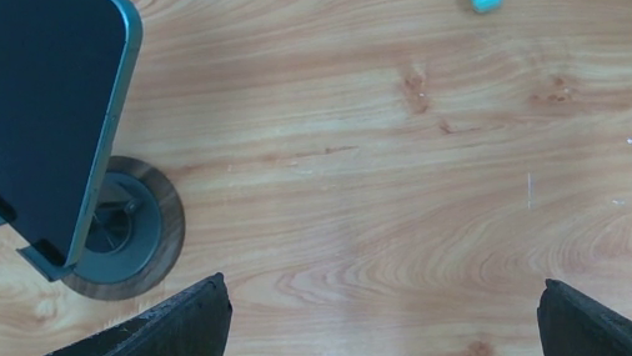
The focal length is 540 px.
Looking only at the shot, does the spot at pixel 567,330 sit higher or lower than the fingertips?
In the shot, the spot at pixel 567,330 appears lower than the fingertips.
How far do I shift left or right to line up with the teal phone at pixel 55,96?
That's 13.9 cm left.
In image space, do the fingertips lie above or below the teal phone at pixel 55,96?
In the camera image, the fingertips are below the teal phone at pixel 55,96.
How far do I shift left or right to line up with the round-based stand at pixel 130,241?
That's 16.2 cm left.
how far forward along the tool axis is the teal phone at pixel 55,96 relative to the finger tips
10.3 cm.
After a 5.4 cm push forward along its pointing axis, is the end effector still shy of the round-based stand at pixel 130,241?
Yes.
